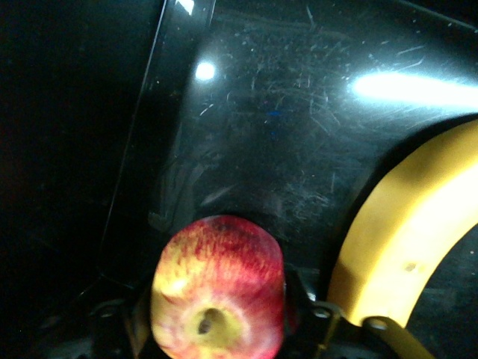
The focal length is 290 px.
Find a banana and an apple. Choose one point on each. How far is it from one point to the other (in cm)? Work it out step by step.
Banana: pixel (420, 209), depth ≈ 12.5 cm
Apple: pixel (218, 291), depth ≈ 12.0 cm
Offset in the image plane ≈ 9.4 cm
Depth offset = 12.5 - 12.0 = 0.5 cm
Distance = sqrt(offset in the image plane^2 + depth offset^2) = sqrt(9.4^2 + 0.5^2) = 9.4 cm
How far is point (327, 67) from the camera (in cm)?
15.1
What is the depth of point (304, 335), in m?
0.10
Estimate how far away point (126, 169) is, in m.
0.18
